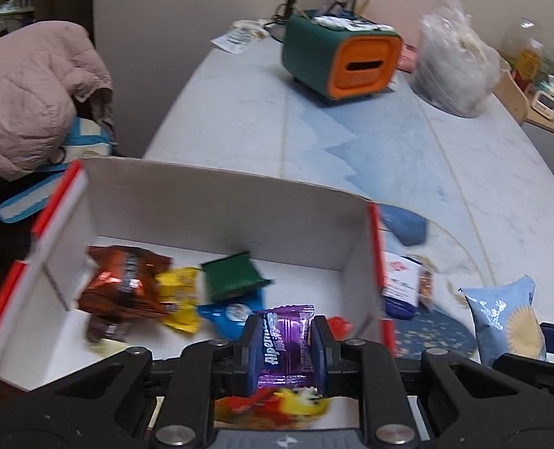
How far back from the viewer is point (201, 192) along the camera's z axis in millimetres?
335

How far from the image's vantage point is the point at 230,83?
2.164ft

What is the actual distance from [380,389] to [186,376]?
4.5 cm

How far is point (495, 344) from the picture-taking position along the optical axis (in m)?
0.18

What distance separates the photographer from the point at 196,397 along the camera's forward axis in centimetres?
7.3

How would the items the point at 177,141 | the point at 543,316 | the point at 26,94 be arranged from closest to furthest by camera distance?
the point at 543,316
the point at 177,141
the point at 26,94

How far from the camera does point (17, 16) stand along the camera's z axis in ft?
6.59

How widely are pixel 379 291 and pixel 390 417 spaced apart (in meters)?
0.21

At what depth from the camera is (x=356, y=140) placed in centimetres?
58.6

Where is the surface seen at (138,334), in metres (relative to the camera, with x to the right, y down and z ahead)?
(-0.127, 0.099, 0.316)

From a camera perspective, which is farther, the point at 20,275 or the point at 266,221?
the point at 266,221

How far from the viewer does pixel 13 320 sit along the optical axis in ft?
0.70

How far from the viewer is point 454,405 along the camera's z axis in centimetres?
6.4

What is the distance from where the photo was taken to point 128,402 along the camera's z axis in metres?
0.07

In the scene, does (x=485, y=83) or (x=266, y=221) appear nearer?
(x=266, y=221)

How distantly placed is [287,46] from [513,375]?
635 millimetres

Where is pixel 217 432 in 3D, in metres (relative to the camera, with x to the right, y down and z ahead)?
(-0.011, 0.038, 0.060)

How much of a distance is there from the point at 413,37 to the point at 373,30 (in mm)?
528

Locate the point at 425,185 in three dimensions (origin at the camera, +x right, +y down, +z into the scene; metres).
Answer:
(0.226, -0.060, 0.538)

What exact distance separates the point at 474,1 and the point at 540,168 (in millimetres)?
582

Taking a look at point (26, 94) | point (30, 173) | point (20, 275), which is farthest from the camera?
point (30, 173)

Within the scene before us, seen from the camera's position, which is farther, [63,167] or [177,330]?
[63,167]

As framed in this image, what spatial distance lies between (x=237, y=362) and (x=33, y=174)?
0.94 m
